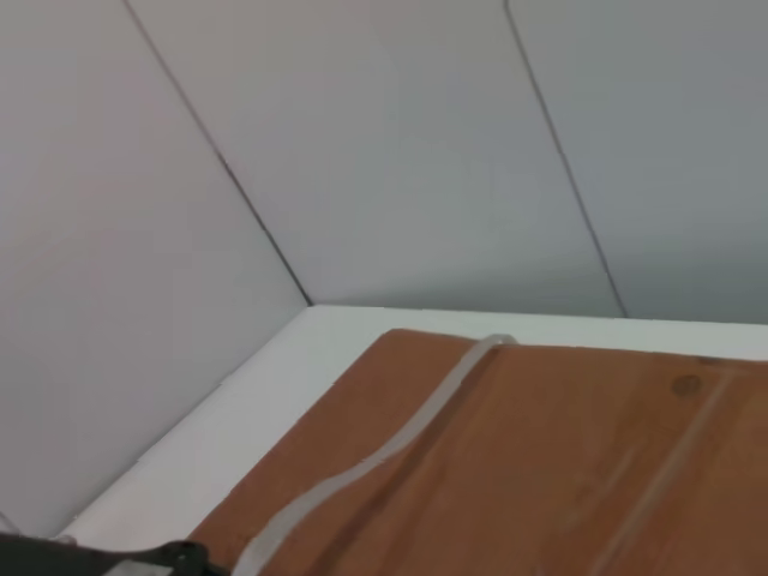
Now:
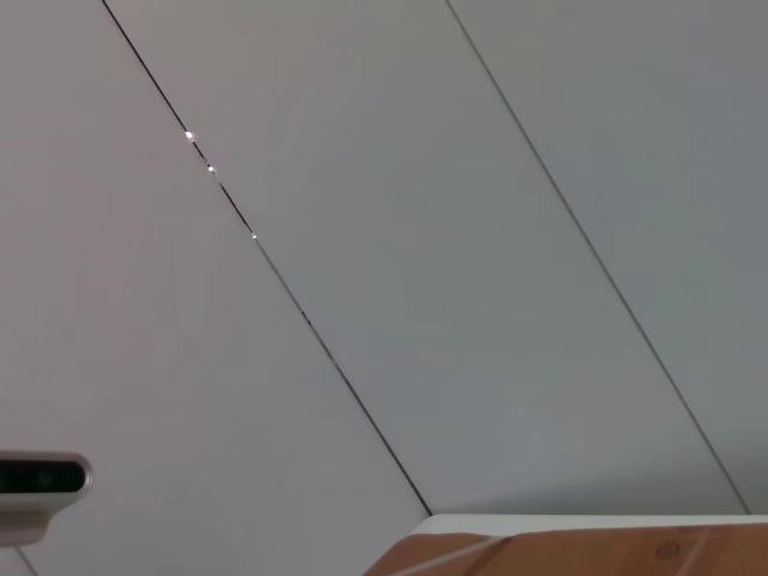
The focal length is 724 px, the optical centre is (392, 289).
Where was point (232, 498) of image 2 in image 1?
[90, 282]
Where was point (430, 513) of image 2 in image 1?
[310, 303]
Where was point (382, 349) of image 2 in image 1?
[261, 127]
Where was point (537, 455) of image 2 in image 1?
[422, 250]
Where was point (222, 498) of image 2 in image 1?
[79, 282]
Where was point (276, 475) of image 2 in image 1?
[141, 260]
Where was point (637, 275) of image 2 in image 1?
[551, 54]
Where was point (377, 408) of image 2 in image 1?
[256, 193]
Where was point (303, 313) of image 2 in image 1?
[169, 78]
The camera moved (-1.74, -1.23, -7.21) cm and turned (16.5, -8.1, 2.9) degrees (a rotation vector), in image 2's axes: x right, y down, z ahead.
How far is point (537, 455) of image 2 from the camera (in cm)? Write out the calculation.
Same point in image 1: (422, 250)
Lens distortion: small
Without the rotation = (422, 250) rotated by (-16.5, 8.1, -2.9) degrees = (532, 459)
Disparity in x = 532 − 537 = -5 px, too small to triangulate
Depth ≈ 81.7 cm
